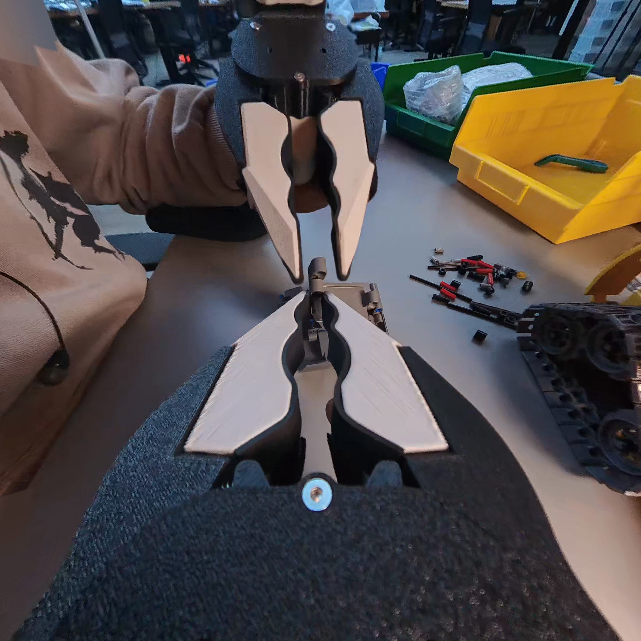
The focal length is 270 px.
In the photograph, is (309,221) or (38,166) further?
(309,221)

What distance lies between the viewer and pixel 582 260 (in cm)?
29.7

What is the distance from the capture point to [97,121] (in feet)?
0.866

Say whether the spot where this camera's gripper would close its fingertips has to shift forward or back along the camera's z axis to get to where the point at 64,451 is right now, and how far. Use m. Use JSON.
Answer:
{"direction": "forward", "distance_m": 0.032}

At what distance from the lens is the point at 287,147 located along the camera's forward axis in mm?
150

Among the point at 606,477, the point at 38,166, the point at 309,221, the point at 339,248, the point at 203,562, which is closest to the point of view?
the point at 203,562

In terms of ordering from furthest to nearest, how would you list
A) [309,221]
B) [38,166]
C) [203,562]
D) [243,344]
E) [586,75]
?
[586,75]
[309,221]
[38,166]
[243,344]
[203,562]

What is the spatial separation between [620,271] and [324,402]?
0.222 meters

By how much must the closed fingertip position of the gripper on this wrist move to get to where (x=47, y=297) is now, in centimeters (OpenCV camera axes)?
(-17.9, -0.1, 2.4)

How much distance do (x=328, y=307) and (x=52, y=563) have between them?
20.6 centimetres

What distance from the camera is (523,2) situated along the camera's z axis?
8.379 feet

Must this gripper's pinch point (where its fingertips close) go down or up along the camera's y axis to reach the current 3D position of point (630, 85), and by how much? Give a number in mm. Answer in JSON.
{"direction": "up", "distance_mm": 337}

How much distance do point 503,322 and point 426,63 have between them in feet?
1.921

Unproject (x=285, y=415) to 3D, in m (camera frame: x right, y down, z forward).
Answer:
(-0.009, 0.025, 0.071)

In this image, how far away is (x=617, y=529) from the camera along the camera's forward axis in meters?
0.151

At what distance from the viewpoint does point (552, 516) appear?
0.511 feet

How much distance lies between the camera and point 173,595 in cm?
4.0

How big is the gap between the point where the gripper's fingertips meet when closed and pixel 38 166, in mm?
251

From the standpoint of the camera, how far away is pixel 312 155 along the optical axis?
0.603 ft

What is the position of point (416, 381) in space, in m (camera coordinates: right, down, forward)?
(0.029, 0.018, 0.082)

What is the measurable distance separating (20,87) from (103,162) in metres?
0.070

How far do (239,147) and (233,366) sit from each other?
120 millimetres

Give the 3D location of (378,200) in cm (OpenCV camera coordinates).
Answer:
(8.4, -17.7, 39.4)

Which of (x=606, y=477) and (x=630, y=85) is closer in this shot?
(x=606, y=477)

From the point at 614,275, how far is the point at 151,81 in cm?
510.6

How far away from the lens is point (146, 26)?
3261mm

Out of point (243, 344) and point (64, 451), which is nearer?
point (243, 344)
